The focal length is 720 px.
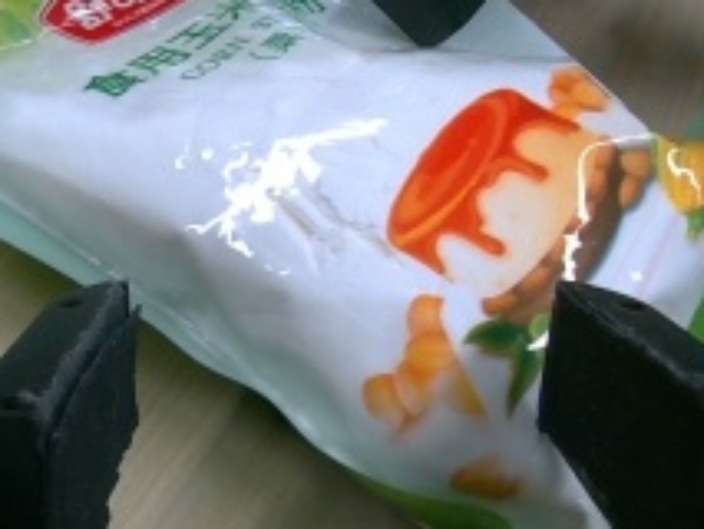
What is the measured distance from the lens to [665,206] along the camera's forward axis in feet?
0.384

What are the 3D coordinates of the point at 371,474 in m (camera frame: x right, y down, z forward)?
(0.003, 0.032, 0.108)

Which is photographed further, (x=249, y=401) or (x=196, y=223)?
(x=249, y=401)

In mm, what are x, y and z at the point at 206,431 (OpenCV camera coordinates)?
(-28, 32, 133)

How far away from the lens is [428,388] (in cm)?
10.8

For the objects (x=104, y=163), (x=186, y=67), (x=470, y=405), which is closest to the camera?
(x=470, y=405)

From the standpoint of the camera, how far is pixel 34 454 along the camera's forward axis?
6.2 cm

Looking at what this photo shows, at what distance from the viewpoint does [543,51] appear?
0.569 feet

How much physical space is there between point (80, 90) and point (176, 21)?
0.031 m

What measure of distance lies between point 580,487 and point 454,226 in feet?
0.139

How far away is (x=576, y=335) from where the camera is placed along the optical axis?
90 millimetres

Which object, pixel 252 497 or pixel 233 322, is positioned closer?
pixel 233 322

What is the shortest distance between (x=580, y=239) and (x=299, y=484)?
0.219 feet

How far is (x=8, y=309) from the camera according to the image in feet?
0.448

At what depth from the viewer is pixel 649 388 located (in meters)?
0.079

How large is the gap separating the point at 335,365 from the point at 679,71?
20.9 cm

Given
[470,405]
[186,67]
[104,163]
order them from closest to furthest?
[470,405] → [104,163] → [186,67]

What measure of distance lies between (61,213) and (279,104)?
0.140 feet

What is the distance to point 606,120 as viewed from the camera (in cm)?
13.1

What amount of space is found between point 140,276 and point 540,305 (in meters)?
0.058

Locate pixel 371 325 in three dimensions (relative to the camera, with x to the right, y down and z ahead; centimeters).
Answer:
(0.3, 0.9, 10.5)

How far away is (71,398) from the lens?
6.8cm

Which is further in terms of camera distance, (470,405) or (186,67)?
(186,67)
